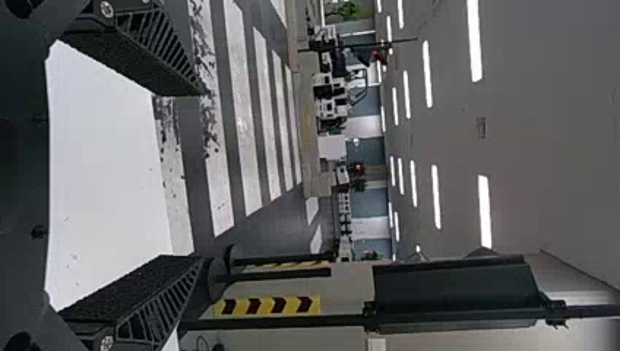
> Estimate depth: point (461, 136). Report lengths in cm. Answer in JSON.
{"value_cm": 459.6}
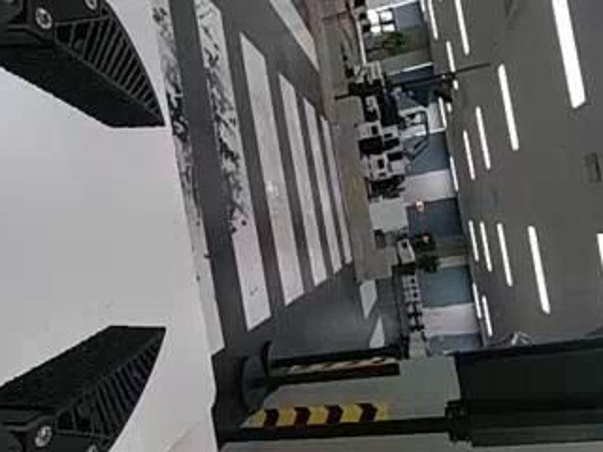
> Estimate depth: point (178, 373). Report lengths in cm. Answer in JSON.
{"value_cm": 61.0}
